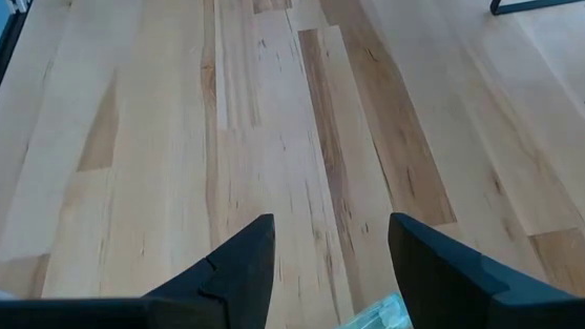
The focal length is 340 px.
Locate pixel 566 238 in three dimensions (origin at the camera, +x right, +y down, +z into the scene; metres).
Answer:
(0.194, 0.052, 0.230)

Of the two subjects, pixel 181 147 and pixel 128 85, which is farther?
pixel 128 85

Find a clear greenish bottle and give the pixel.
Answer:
(370,327)

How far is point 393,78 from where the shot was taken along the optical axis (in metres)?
0.317

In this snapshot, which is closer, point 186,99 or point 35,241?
point 35,241

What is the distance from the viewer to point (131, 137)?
1.025ft

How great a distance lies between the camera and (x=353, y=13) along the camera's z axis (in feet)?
1.201

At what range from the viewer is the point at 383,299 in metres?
0.216

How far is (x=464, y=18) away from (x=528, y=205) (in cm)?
20.9

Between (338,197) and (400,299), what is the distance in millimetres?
86

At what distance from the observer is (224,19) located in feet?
1.251

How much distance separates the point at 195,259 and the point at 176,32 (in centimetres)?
25.6

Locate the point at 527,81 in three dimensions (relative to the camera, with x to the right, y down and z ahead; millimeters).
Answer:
(214, -75, 300)

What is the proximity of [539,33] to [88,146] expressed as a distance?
0.444 m

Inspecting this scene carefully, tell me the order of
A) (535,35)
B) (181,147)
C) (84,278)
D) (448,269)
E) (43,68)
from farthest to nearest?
(43,68) > (535,35) > (181,147) > (84,278) > (448,269)

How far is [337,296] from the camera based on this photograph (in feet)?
0.745

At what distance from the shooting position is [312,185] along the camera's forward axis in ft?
0.887

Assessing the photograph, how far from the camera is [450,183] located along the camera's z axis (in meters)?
0.259
